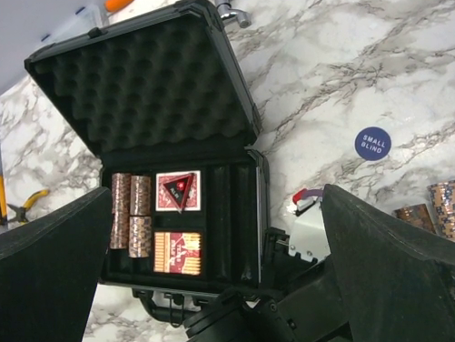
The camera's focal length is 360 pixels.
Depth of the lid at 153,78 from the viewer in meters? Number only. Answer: 0.51
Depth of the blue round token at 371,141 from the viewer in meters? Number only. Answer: 0.50
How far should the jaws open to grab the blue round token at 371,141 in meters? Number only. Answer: 0.05
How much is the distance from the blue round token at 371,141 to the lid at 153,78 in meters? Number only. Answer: 0.32
